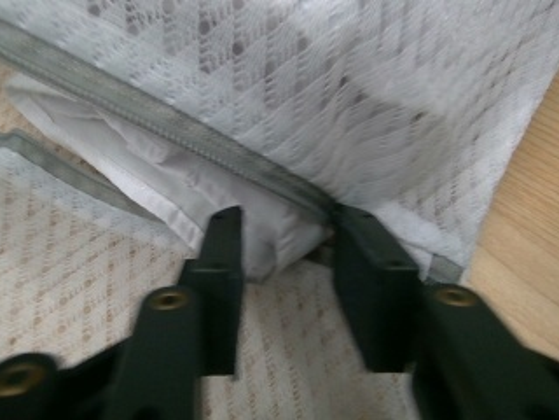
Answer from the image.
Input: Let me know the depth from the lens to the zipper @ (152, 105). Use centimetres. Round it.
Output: 9 centimetres
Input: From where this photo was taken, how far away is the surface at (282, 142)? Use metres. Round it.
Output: 0.09 metres
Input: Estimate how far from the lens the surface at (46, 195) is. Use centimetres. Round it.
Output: 12 centimetres
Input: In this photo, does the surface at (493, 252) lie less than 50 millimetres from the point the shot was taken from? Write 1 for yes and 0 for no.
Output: 0
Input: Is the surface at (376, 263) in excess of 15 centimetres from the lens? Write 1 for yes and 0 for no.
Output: 0
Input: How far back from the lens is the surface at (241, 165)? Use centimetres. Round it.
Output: 9 centimetres
